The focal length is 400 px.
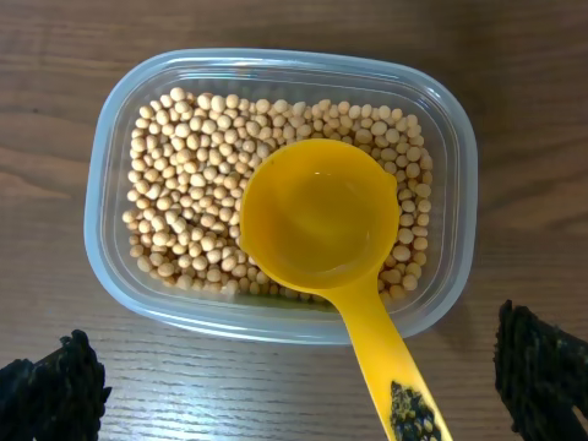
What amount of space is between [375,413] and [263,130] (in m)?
0.168

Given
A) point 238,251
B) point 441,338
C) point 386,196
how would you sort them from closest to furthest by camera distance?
point 386,196, point 238,251, point 441,338

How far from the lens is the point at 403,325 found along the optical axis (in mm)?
159

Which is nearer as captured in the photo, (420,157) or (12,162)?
(420,157)

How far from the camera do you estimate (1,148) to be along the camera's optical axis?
0.239 meters

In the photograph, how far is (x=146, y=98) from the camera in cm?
17.4

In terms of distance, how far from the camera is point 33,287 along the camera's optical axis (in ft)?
0.763

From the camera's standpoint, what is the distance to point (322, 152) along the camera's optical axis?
6.84 inches

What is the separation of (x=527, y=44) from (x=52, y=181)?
0.302 meters

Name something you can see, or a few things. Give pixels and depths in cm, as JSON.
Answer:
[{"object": "bright yellow scoop", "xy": [317, 214], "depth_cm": 18.1}]

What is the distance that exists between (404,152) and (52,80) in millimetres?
219

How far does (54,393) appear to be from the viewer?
76mm

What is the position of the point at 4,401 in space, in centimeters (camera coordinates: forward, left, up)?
(6.6, 4.9, -3.1)

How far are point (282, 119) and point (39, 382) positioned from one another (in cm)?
15.2

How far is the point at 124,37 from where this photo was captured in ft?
0.804

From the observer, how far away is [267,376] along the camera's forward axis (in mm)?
228

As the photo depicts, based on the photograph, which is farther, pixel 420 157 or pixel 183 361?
pixel 183 361

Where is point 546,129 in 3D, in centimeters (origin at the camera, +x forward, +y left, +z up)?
(23.9, -15.1, 5.4)
